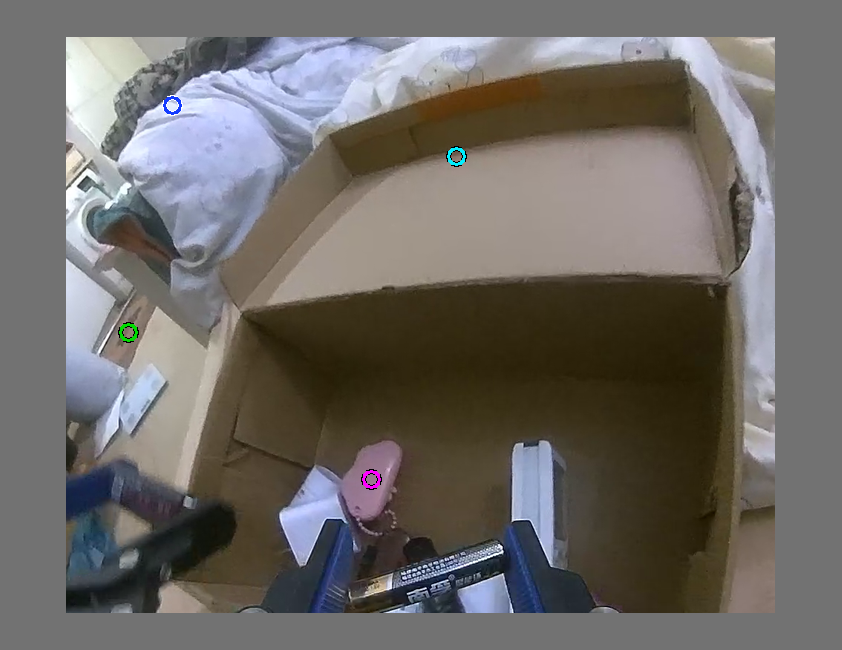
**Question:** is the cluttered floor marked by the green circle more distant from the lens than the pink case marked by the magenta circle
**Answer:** Yep

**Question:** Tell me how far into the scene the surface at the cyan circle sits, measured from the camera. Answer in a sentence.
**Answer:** The scene depth at the surface at the cyan circle is 329 millimeters.

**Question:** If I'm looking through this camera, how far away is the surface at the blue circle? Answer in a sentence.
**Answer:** From where the picture was taken, the surface at the blue circle is about 538 millimeters away.

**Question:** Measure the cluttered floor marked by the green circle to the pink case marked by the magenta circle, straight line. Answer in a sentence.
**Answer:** Measured point to point, the cluttered floor marked by the green circle and the pink case marked by the magenta circle are 2366 millimeters apart.

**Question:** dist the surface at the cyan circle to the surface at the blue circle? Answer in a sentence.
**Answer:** The 3D distance between the surface at the cyan circle and the surface at the blue circle comes to 477 millimeters.

